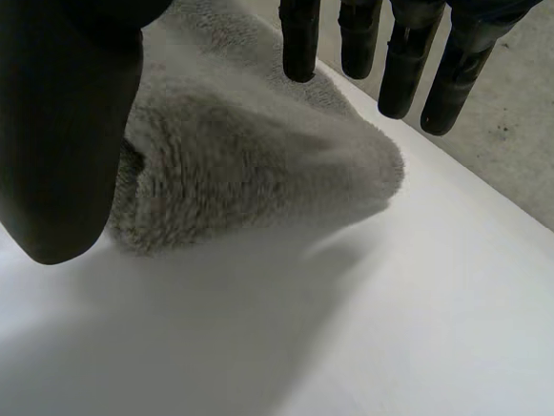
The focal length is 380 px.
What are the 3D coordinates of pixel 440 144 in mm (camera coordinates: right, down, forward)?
(265, -103, 603)

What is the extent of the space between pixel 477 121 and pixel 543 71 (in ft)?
0.339

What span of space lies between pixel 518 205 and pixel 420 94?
0.228m

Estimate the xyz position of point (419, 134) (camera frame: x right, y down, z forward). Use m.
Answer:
(0.232, -0.121, 0.607)

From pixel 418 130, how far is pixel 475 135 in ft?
0.281

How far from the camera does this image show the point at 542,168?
1.751ft

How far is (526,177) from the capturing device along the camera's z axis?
547 mm

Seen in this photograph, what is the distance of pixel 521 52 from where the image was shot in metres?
0.520

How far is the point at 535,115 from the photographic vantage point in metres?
0.525

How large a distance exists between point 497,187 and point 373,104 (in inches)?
9.17

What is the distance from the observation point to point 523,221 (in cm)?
50.3

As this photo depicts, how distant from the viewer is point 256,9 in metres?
0.742

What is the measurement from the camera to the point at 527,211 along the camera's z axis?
55.3 cm

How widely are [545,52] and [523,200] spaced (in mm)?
210

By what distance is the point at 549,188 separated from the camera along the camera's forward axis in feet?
1.750

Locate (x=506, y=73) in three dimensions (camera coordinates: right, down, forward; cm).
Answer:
(33.4, -19.5, 53.4)

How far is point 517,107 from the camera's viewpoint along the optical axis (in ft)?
1.756
